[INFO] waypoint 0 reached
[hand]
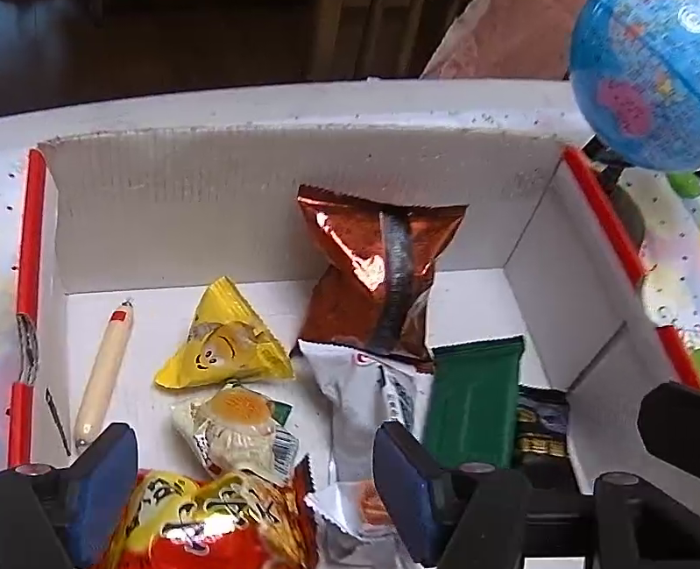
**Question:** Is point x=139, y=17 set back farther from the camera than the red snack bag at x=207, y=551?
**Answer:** Yes

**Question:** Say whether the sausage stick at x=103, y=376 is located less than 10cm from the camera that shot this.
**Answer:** No

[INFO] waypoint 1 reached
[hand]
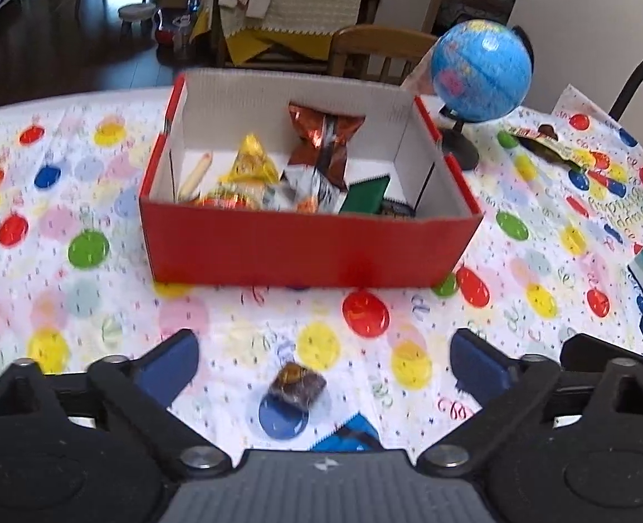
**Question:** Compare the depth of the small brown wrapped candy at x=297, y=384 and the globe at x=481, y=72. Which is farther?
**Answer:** The globe

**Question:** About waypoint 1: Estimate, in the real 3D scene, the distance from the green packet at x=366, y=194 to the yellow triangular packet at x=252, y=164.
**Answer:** 13.1cm

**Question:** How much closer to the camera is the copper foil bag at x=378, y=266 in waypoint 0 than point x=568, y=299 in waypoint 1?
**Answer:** 11.9cm

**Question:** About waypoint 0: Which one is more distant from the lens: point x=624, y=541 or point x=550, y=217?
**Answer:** Point x=550, y=217

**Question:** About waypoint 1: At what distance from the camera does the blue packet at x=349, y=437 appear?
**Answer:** 29.2cm

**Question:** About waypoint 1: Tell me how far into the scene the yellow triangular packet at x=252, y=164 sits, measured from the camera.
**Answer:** 44.8cm

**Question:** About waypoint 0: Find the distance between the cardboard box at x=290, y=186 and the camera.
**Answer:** 32.9cm

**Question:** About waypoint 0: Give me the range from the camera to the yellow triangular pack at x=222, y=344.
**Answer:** 31.4cm

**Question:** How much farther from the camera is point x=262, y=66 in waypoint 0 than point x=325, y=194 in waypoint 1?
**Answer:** 140.4cm

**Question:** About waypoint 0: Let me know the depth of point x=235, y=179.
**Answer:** 31.6cm

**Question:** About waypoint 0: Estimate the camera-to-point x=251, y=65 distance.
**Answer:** 182.7cm

